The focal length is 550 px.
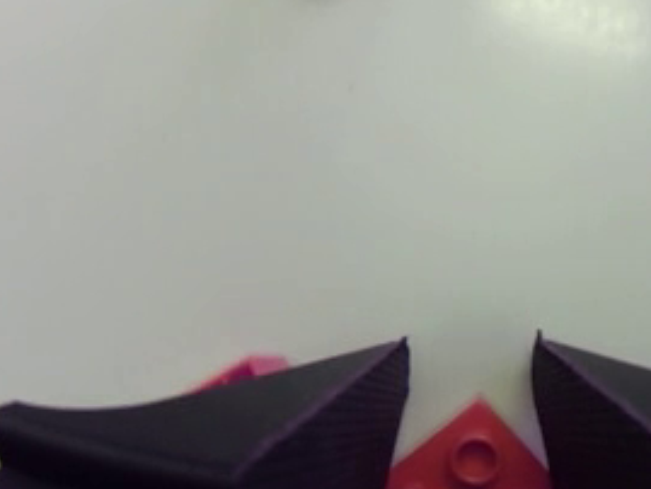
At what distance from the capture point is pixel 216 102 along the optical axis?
144 millimetres

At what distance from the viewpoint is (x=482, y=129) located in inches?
4.82

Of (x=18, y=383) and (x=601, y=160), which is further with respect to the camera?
(x=18, y=383)

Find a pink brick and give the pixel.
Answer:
(233, 374)

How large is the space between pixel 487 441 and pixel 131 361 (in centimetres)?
9.0

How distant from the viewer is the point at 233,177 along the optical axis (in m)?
0.137

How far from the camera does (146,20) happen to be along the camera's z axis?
15.8 centimetres

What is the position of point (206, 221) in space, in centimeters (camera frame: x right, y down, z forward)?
(-3.0, -0.5, 13.7)

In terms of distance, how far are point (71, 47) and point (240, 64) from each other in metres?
0.071

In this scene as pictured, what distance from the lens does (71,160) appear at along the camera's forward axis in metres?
0.155

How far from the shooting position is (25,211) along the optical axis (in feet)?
0.514

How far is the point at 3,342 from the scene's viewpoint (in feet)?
0.494

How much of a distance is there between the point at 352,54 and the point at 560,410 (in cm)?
9.8

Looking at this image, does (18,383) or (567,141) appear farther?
(18,383)

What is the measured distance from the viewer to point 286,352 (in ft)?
0.410

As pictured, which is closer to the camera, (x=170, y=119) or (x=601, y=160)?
(x=601, y=160)

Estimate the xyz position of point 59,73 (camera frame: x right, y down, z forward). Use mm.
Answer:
(-93, -54, 165)

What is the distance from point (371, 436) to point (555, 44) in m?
0.101
